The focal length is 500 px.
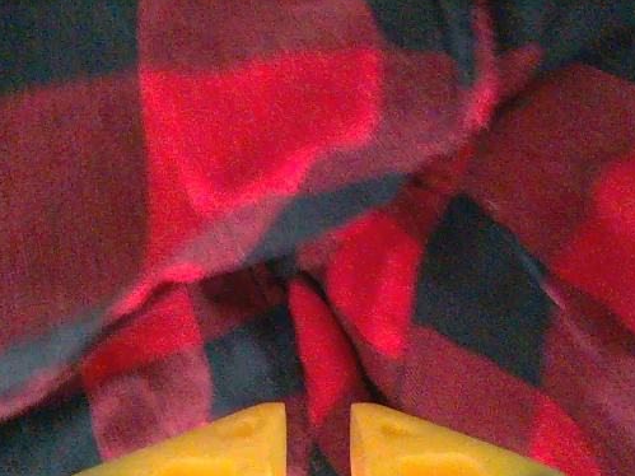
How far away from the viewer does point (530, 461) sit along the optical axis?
0.068 metres

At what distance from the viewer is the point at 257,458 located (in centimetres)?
6.9

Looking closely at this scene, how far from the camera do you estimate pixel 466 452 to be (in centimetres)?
7.1

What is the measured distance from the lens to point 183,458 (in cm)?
7.0

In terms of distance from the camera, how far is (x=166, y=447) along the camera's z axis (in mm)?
72

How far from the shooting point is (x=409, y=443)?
2.88 inches
